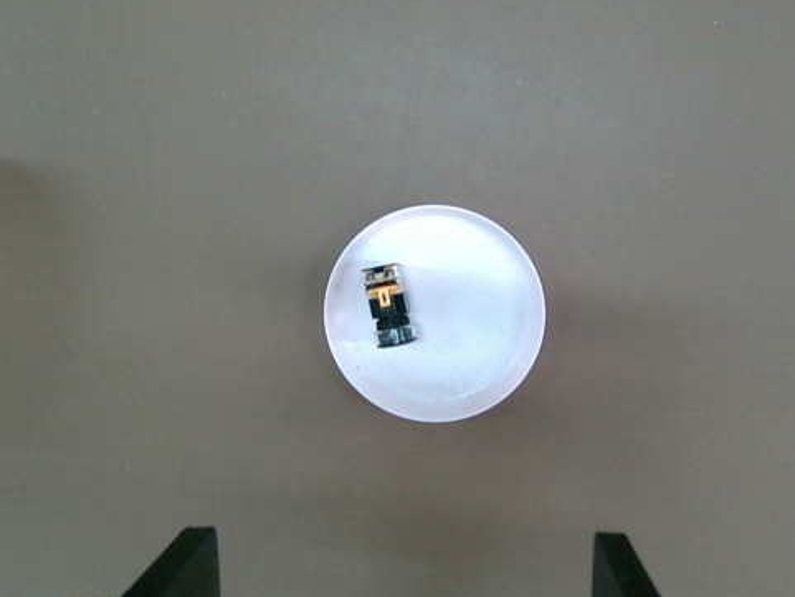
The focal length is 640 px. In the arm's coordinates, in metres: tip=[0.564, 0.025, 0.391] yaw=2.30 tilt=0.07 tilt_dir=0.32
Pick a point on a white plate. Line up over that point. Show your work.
White plate: pixel (470, 280)
Going straight down, the gripper lands at: (448, 305)
Gap right in the image ≈ 0.019 m
Gap up in the image ≈ 0.022 m
Image right, in the arm's axes = (cos(yaw), sin(yaw)) = (cos(2.30), sin(2.30)) = (-0.666, 0.746)
Image up, in the arm's axes = (-sin(yaw), cos(yaw)) = (-0.746, -0.666)
Move = gap right * image right + gap up * image up = 0.019 * (-0.666, 0.746) + 0.022 * (-0.746, -0.666) = (-0.029, 0.000) m
Target = tip + move = (0.564, 0.025) + (-0.029, 0.000) = (0.535, 0.025) m
Length of the move = sqrt((-0.029)^2 + 0.000^2) = 0.029 m
Already lined up (within 0.02 m)? 0.029 >= 0.02, so no
